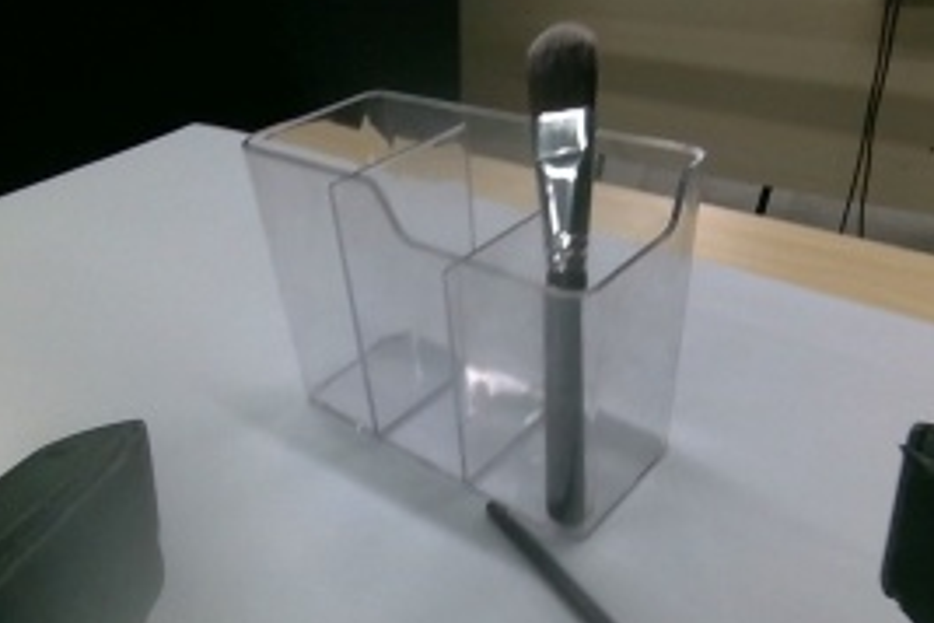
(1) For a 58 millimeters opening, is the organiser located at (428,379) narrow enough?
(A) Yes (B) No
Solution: (B) No
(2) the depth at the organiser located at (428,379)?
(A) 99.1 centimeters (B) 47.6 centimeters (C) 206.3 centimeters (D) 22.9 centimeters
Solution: (D) 22.9 centimeters
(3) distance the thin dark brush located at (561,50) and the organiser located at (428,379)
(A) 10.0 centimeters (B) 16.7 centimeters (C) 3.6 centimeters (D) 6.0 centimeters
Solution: (A) 10.0 centimeters
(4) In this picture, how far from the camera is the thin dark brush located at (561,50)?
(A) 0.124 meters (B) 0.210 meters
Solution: (B) 0.210 meters
